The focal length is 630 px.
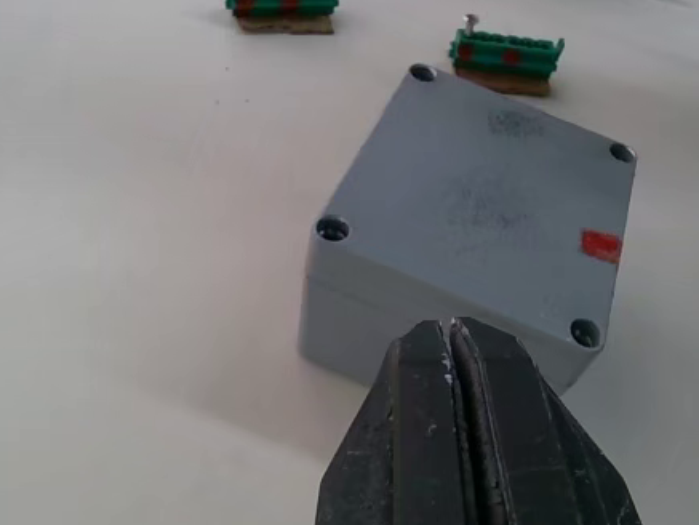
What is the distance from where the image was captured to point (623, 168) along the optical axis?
18.0 cm

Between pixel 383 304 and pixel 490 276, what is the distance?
0.089 feet

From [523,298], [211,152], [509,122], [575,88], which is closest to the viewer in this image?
[523,298]

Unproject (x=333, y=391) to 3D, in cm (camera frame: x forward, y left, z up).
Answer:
(18.5, 0.5, -3.8)

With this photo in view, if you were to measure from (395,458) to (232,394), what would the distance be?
0.124m

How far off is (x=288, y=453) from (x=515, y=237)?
85 millimetres

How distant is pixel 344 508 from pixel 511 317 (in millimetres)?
88

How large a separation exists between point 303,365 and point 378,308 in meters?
0.042

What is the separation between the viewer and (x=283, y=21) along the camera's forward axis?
279mm

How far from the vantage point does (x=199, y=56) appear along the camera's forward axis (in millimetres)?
265

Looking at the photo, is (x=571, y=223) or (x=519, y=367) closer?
(x=519, y=367)

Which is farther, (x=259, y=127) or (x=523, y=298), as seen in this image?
(x=259, y=127)

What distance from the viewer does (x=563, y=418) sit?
69 millimetres

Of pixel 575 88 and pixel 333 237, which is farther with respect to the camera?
pixel 575 88

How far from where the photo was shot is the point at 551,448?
0.063 meters

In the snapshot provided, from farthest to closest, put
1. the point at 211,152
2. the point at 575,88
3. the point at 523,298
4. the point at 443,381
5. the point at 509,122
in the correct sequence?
the point at 575,88
the point at 211,152
the point at 509,122
the point at 523,298
the point at 443,381

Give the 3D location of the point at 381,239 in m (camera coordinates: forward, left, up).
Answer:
(0.150, -0.008, 0.005)

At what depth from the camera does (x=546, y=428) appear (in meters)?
0.066

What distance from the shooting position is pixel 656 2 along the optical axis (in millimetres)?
353

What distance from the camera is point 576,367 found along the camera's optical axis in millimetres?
144

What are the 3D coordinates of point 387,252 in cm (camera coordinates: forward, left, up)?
(14.7, -0.9, 0.2)

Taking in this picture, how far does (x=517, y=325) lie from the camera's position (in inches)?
5.57

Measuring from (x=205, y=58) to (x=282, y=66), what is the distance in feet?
0.102
